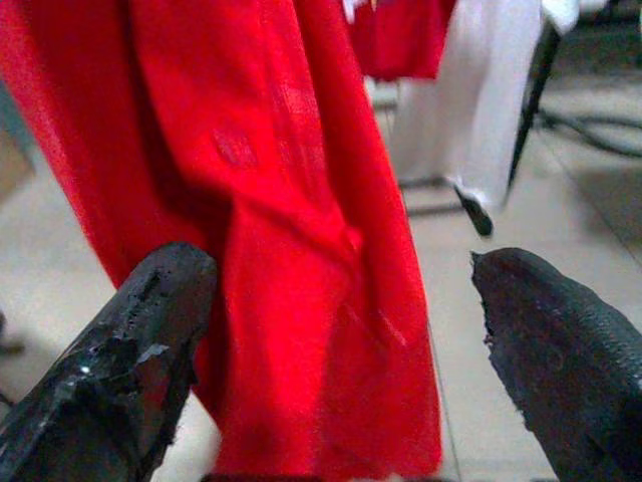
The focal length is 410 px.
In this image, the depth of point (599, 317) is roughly 65 mm.
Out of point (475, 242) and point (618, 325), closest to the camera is point (618, 325).
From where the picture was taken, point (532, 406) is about 79 mm away.
